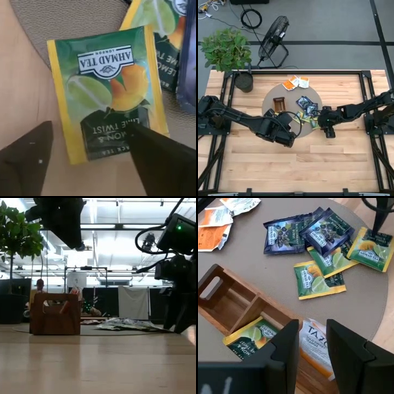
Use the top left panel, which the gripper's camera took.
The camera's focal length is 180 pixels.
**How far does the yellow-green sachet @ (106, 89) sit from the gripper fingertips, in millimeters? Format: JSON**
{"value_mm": 26}

